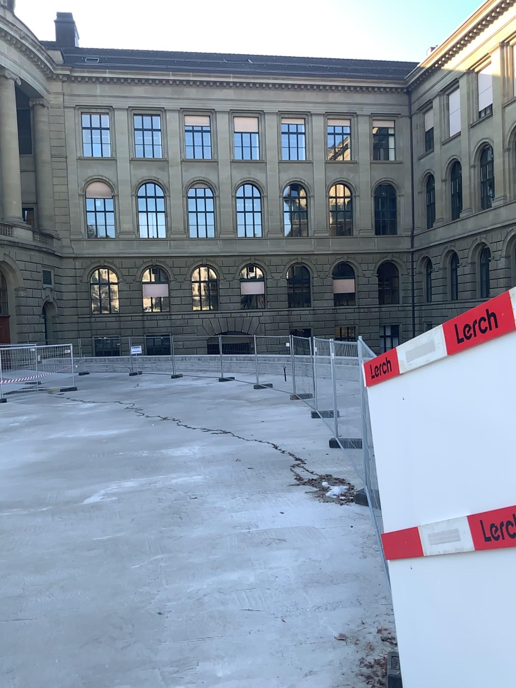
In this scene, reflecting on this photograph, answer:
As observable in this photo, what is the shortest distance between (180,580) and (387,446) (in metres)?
2.66

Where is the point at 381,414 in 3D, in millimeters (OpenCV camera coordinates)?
(726, 451, 3326)

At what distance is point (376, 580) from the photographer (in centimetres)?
490

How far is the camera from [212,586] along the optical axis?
4871 mm

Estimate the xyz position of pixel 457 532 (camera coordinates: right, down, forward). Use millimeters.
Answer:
(905, 885, 2584)

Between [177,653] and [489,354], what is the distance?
311 cm

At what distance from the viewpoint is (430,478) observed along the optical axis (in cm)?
282

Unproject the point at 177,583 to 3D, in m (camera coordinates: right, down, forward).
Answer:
(-0.69, 2.14, 4.95)

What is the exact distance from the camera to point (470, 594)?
2477mm

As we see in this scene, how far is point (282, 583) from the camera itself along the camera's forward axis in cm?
487

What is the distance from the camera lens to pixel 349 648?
3.98 meters

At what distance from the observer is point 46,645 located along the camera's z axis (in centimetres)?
412

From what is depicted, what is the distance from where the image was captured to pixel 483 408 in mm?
2363

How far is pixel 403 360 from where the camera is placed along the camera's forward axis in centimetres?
297
